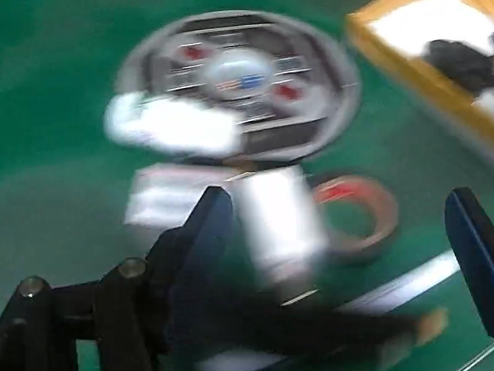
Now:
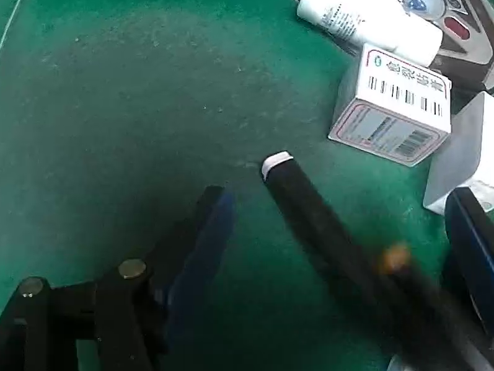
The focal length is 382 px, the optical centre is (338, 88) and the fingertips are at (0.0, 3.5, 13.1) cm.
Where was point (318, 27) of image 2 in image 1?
[145, 145]
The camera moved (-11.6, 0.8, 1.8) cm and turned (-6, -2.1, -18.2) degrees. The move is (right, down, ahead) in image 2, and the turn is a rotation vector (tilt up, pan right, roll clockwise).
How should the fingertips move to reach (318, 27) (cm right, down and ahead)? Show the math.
Same point in image 1: (145, 145)
Lens distortion: too large to triangulate
Depth ≈ 22.9 cm
Right of the camera = (x - centre x) · depth / focal length = (318 - 338) · 22.9 / 382 = -1.2 cm
Down from the camera = (y - centre y) · depth / focal length = (27 - 88) · 22.9 / 382 = -3.7 cm
Offset = (right, down, depth) - fingertips = (-1.2, -3.7, 22.9) - (0.0, 3.5, 13.1) = (-1.2, -7.2, 9.8) cm
Between the fingers? no
